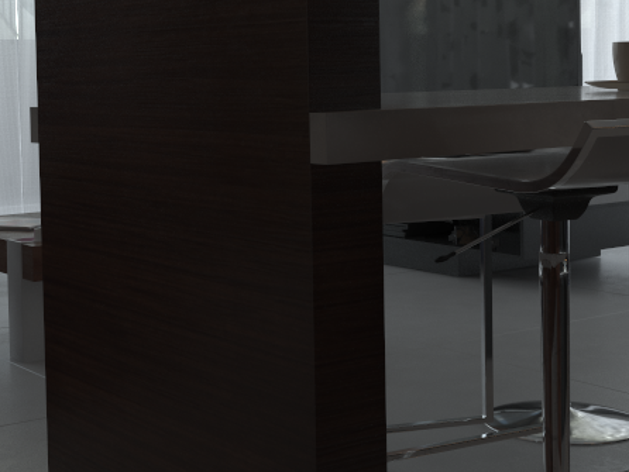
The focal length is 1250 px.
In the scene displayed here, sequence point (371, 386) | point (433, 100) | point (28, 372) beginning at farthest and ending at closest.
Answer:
point (28, 372)
point (433, 100)
point (371, 386)

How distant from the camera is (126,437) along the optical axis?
1856mm

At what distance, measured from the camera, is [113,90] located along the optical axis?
5.90 feet

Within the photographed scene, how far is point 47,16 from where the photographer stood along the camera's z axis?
6.39 ft

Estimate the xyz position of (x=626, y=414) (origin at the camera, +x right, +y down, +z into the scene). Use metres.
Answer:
(0.70, 0.40, 2.97)

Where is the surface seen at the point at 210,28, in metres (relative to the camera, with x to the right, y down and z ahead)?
(-0.13, -0.27, 1.58)

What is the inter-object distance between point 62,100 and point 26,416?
1.26m

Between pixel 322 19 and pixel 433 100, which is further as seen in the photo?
pixel 433 100

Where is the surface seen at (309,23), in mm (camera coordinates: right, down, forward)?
(-5, -245, 1425)

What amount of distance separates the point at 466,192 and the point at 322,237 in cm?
55

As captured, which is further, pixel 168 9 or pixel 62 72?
pixel 62 72

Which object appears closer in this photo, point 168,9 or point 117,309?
point 168,9

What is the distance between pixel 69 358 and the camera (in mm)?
1983

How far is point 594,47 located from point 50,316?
15.1 feet

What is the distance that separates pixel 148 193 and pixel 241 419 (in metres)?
0.35

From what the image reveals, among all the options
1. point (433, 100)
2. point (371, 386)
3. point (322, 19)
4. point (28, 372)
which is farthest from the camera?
point (28, 372)

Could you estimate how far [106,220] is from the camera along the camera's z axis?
185 cm

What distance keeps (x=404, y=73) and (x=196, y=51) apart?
3710mm

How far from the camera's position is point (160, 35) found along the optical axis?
1.68 metres

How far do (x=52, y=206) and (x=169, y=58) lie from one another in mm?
440

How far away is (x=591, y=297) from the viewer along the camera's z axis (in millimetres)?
4473

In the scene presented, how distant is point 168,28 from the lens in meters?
1.66

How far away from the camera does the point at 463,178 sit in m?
1.68
